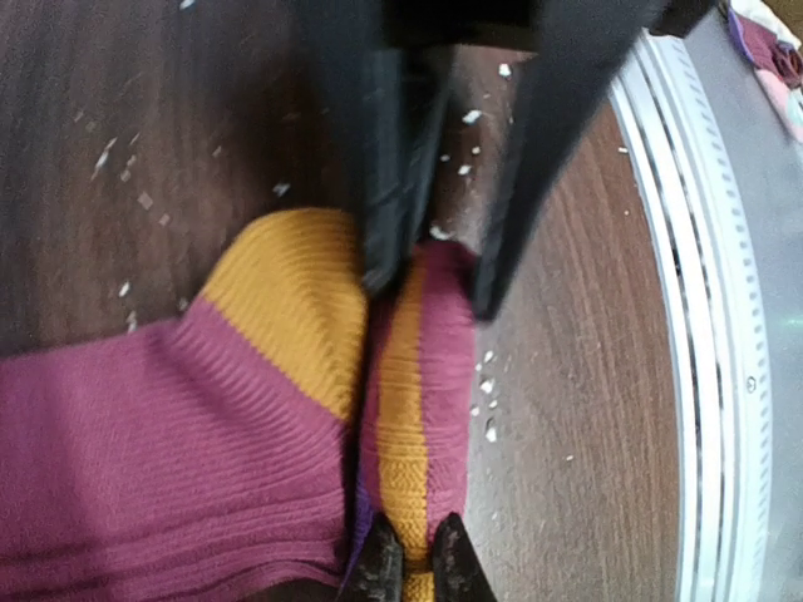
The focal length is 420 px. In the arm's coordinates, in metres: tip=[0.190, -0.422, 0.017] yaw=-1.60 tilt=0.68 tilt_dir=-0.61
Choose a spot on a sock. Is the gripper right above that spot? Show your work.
Sock: pixel (414, 433)
Spot straight below the gripper: (395, 514)
Offset right in the image ≈ -0.007 m, after correcting for the viewing angle (in raw pixels, the point is right of the landing spot)
Offset up in the image ≈ 0.028 m
Image right, in the arm's axes = (cos(yaw), sin(yaw)) = (cos(-1.60), sin(-1.60)) = (-0.029, -1.000)
Image up, in the arm's axes = (-sin(yaw), cos(yaw)) = (1.000, -0.029)
Move = offset right × image right + offset up × image up = -0.007 × (-0.029, -1.000) + 0.028 × (1.000, -0.029) = (0.028, 0.006) m
New position = tip + move = (0.190, -0.422) + (0.028, 0.006) = (0.218, -0.416) m
Length of the move = √(0.028² + 0.006²) = 0.029 m
Lined up (within 0.02 m)? 0.029 ≥ 0.02, so no
